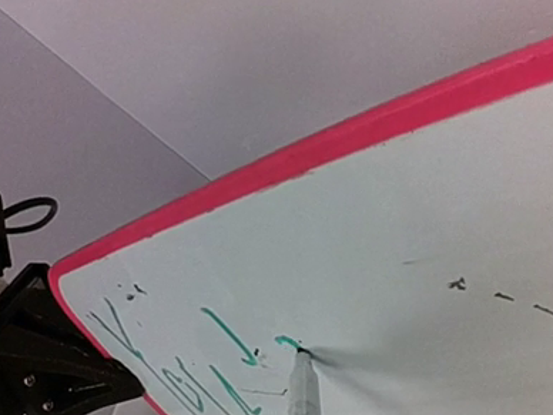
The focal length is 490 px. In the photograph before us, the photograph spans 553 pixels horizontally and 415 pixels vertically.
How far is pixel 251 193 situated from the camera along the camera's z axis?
112 mm

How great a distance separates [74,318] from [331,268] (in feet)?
0.51

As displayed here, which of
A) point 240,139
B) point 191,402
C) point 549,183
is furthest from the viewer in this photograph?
point 240,139

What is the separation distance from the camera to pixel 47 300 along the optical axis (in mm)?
246

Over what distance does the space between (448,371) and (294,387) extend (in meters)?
0.04

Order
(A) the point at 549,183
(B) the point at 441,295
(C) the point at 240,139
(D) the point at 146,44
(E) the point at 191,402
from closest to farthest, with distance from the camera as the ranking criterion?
(A) the point at 549,183, (B) the point at 441,295, (E) the point at 191,402, (D) the point at 146,44, (C) the point at 240,139

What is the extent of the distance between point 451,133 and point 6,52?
790 millimetres

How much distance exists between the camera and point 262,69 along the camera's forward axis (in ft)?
2.00

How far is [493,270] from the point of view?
89 millimetres

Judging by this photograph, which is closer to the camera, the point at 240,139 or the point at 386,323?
the point at 386,323

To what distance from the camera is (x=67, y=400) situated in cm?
23.9

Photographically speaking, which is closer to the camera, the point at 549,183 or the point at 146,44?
the point at 549,183

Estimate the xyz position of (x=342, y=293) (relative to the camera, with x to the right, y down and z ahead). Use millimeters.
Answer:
(16, 20, 114)

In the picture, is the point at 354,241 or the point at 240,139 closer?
the point at 354,241

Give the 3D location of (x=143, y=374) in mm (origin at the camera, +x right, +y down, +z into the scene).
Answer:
(-63, 76, 213)

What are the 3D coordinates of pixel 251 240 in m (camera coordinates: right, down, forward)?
(-0.006, 0.008, 0.121)

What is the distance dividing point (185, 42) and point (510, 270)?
1.977 ft

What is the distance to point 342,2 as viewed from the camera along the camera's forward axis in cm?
47.7

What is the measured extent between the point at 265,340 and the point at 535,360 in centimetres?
7.7

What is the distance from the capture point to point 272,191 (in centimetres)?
10.8

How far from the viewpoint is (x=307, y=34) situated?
1.754 feet

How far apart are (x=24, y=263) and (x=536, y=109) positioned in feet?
2.40

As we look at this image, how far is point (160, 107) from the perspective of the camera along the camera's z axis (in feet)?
2.52
